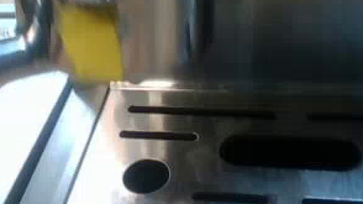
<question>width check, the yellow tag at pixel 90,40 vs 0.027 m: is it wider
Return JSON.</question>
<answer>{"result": false}</answer>
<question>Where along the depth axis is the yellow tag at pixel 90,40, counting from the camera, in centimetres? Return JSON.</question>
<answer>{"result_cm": 20.6}</answer>
